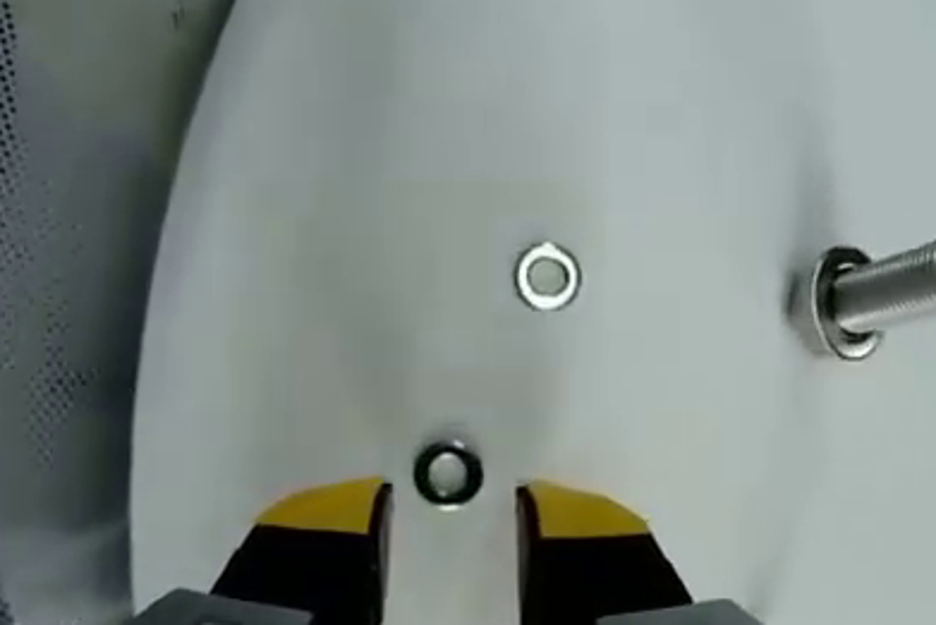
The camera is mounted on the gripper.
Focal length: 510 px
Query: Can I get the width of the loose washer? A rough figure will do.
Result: 2 centimeters
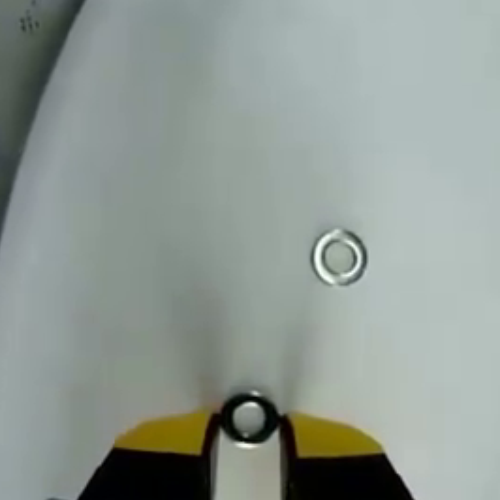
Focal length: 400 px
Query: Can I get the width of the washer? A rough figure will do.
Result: 2 centimeters
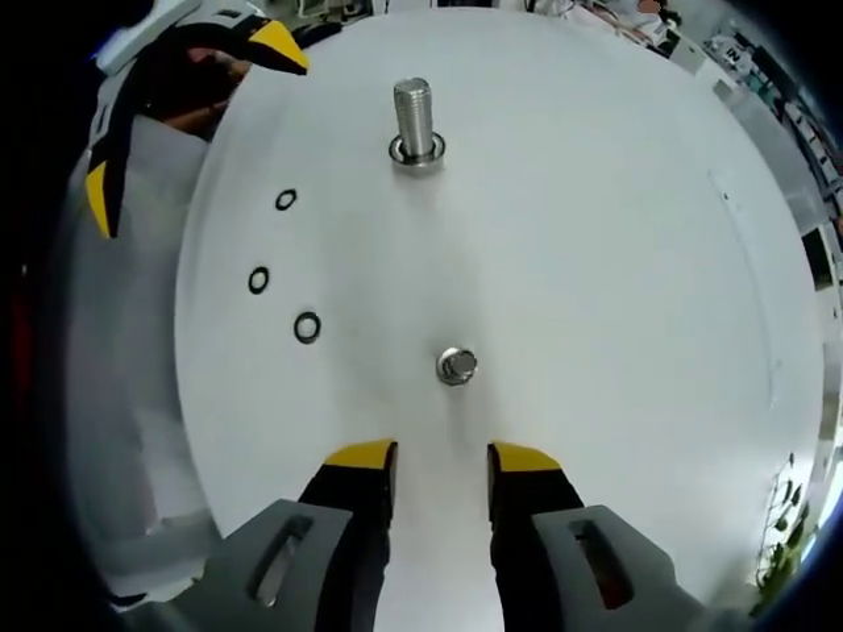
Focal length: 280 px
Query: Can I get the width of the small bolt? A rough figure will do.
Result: 2 centimeters
